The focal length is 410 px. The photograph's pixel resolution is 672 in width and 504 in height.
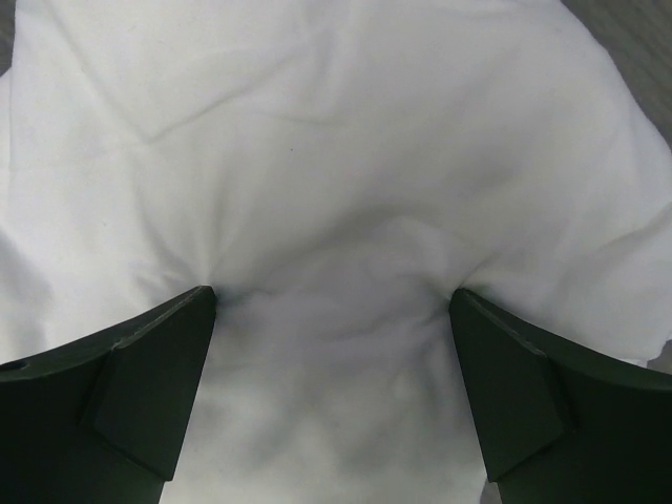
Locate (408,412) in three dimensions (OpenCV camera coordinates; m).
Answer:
(0.025, 0.056, 0.144)

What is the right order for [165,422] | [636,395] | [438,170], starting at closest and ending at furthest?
[636,395]
[165,422]
[438,170]

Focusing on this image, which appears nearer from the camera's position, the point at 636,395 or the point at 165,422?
the point at 636,395

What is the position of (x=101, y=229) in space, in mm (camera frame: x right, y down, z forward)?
(-82, -8, 142)

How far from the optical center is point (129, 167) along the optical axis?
138mm

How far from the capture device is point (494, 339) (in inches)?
4.35

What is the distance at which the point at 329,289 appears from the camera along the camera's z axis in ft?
0.459

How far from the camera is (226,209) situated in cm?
13.6

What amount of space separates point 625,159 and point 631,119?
0.042ft

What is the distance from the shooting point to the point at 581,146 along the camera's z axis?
13.1 cm

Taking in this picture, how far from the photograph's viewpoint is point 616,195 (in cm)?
13.2

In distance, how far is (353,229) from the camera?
0.138 m

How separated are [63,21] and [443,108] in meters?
0.127

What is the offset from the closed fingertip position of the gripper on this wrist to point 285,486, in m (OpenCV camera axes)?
(-0.016, 0.068, 0.000)

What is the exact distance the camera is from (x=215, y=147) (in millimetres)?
135

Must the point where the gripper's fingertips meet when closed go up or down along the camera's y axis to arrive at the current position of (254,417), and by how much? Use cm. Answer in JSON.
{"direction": "down", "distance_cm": 4.2}

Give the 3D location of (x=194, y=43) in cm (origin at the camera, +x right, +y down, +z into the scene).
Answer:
(-4.6, -6.7, 13.2)

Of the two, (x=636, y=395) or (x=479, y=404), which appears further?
(x=479, y=404)

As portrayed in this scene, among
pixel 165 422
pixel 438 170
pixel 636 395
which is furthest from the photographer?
pixel 438 170

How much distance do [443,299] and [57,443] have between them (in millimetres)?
112

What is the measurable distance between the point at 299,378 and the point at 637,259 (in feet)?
0.396

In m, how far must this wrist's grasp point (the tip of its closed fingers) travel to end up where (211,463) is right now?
0.074

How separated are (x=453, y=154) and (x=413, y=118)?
17 mm

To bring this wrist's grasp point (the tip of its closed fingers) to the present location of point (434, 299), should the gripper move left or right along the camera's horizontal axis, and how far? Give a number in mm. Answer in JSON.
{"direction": "right", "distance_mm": 36}

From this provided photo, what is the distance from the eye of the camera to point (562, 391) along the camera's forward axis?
0.077 metres
